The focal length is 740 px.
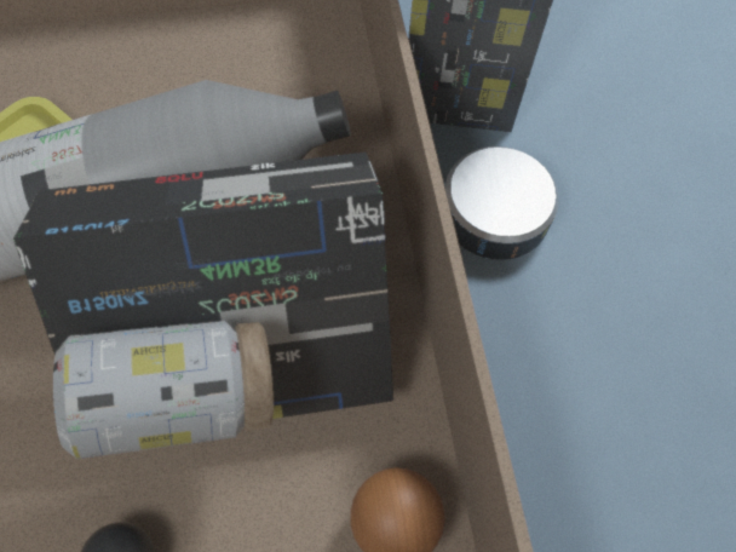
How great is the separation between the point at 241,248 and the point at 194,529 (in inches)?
7.51

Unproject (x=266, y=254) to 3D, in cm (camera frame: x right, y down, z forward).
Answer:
(-5.6, -1.2, 40.9)

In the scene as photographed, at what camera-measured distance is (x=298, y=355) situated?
0.448 metres

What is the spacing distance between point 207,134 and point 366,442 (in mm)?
224

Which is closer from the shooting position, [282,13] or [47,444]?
[47,444]

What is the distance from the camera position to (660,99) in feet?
2.092

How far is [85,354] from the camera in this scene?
37.1 centimetres

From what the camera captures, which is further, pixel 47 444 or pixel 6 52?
pixel 6 52

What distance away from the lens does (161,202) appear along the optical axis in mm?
406

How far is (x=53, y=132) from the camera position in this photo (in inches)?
18.24

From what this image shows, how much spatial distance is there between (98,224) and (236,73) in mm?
289

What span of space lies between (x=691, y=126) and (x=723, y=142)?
28 mm

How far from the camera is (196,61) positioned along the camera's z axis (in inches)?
25.22

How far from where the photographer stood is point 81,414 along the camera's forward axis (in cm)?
36.1

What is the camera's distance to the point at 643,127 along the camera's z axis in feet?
2.046

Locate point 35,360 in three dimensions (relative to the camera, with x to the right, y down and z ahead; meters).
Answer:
(-0.231, 0.058, 0.516)
